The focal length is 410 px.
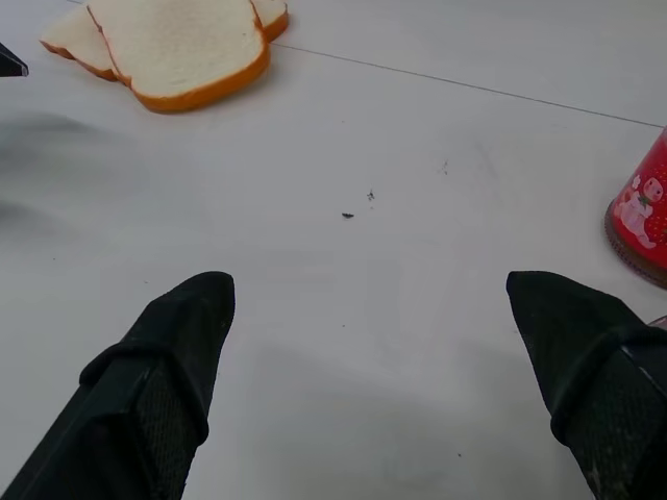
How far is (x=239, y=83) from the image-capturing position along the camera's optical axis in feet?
0.93

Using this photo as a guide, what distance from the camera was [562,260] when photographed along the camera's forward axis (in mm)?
193

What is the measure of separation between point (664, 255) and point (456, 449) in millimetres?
122

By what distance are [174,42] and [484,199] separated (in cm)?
24.4

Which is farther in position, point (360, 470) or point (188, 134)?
point (188, 134)

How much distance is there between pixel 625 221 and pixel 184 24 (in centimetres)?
31.0

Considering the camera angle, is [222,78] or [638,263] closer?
[638,263]

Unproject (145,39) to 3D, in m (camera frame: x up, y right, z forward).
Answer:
(0.158, -0.136, 0.302)

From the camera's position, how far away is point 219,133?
0.857ft

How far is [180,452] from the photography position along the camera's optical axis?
7.0 cm

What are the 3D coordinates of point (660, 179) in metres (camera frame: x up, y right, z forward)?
(0.029, 0.134, 0.164)

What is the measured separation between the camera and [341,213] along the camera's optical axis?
21.3cm

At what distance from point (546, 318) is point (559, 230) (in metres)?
0.14

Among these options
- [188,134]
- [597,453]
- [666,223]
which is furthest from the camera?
[188,134]

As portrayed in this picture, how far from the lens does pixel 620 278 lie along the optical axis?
18.6 centimetres

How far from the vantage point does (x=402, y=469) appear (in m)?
0.14

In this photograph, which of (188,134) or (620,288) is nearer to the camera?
(620,288)

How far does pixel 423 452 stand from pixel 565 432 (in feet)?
0.23

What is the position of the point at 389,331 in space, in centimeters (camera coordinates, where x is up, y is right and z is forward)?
(-3.4, 2.5, 17.0)

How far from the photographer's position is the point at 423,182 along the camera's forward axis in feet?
0.74

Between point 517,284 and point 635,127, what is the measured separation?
0.729ft

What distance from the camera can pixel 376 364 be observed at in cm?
16.0

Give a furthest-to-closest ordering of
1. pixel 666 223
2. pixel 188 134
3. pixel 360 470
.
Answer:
pixel 188 134 > pixel 666 223 > pixel 360 470
